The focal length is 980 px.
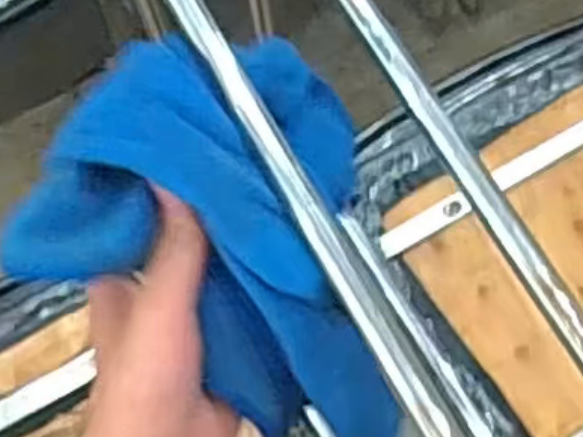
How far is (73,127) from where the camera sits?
438 mm

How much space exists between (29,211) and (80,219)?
0.066 feet

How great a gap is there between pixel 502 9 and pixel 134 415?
162.1 cm

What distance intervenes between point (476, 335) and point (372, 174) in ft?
0.54

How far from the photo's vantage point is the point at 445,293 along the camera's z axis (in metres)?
0.81

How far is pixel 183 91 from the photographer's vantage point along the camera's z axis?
17.55 inches

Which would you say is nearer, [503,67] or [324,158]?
[324,158]

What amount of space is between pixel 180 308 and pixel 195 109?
88mm

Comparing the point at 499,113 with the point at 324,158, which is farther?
the point at 499,113

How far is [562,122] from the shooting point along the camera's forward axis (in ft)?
2.84

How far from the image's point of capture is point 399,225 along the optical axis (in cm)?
83.2

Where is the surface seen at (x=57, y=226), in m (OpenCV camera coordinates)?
(-0.096, 0.003, 0.428)

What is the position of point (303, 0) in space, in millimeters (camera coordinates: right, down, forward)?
(24, -402, 1816)

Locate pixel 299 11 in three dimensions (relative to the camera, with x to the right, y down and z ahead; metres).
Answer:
(0.016, -0.381, 1.810)

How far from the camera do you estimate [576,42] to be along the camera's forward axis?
3.009 ft

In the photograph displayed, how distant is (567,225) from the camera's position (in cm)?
83.2

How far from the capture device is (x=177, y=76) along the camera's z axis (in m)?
0.45

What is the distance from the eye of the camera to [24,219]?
425 mm

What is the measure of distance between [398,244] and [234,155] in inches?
16.18

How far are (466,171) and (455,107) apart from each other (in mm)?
462
